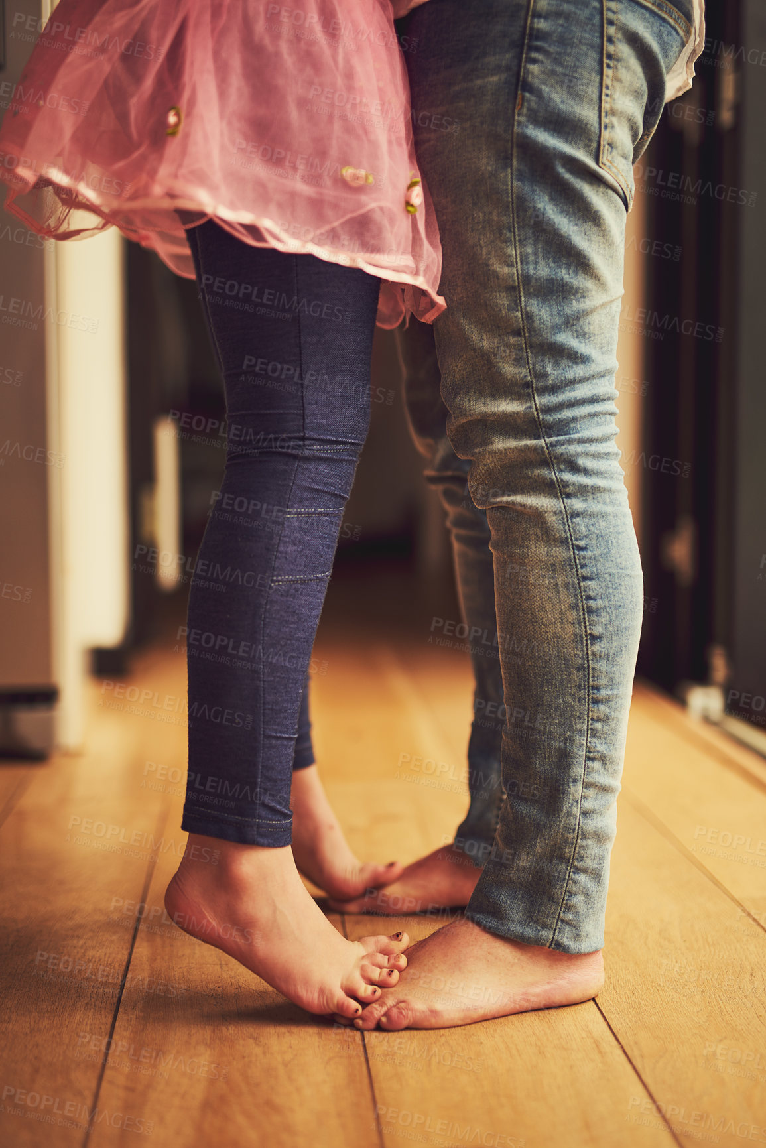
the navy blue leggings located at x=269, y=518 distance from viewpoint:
1015 mm
